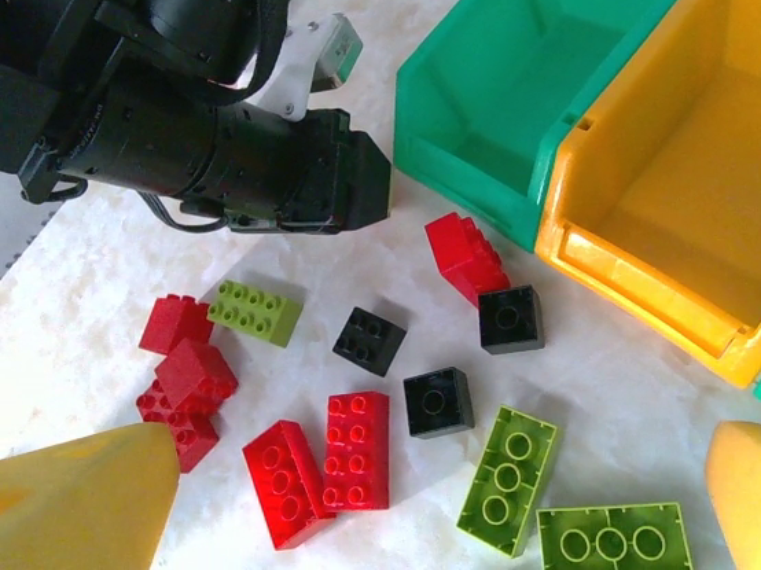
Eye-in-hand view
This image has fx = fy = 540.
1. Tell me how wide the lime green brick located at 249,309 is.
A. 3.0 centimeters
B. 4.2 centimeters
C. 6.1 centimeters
A.
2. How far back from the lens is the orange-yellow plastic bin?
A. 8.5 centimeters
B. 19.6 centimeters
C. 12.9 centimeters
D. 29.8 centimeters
D.
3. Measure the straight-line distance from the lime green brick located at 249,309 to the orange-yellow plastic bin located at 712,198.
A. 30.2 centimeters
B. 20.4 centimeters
A.
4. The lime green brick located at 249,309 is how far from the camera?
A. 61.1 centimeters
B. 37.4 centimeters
B.
